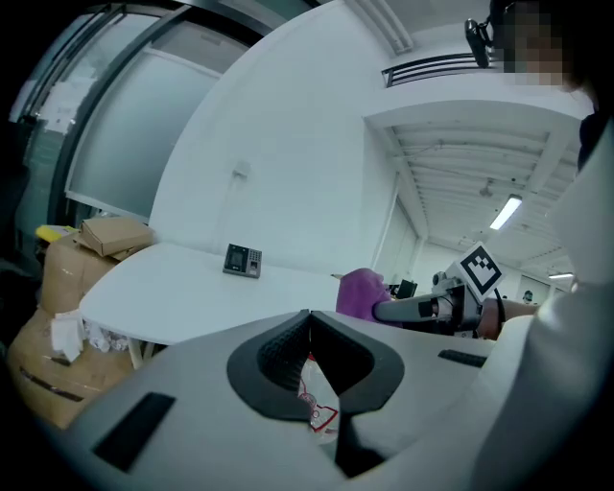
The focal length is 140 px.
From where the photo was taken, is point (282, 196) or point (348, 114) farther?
point (348, 114)

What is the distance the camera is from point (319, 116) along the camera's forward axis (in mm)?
919

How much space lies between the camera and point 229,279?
0.51 m

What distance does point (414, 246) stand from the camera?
4.93 metres

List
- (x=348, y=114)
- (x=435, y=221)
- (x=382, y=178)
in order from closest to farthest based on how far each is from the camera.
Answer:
(x=348, y=114) < (x=382, y=178) < (x=435, y=221)

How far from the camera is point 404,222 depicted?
333.6cm

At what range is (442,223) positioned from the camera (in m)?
3.49

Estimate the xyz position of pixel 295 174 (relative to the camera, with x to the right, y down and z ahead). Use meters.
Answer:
(-0.089, -0.495, 0.945)

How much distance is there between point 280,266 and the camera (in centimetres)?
105.9

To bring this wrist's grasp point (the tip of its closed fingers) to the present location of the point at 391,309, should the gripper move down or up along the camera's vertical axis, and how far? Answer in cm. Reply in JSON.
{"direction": "down", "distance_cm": 3.6}

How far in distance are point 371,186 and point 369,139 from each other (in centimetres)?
55.8

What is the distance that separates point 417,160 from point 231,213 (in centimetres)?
271.8

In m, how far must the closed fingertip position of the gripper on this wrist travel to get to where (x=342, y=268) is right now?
1.55

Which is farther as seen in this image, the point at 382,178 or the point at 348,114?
the point at 382,178

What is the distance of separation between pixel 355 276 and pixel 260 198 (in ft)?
2.63

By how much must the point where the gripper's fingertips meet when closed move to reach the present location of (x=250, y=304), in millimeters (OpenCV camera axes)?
(-184, 128, 296)

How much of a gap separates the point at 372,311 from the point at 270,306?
1.116 ft

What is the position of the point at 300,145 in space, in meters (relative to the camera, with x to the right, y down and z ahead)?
(-0.056, -0.706, 0.903)

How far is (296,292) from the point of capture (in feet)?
2.04

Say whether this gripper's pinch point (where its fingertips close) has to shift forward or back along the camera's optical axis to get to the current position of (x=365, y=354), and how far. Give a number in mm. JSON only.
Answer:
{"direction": "back", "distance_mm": 54}

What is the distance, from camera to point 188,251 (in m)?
0.58

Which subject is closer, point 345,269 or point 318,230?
point 318,230

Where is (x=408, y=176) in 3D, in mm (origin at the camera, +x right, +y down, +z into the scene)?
(1737, -1193, 2103)

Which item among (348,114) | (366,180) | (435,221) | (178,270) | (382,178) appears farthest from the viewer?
(435,221)

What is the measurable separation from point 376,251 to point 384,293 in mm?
2089

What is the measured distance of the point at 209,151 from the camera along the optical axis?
1.933 ft

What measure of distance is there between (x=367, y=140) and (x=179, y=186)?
1.78 m
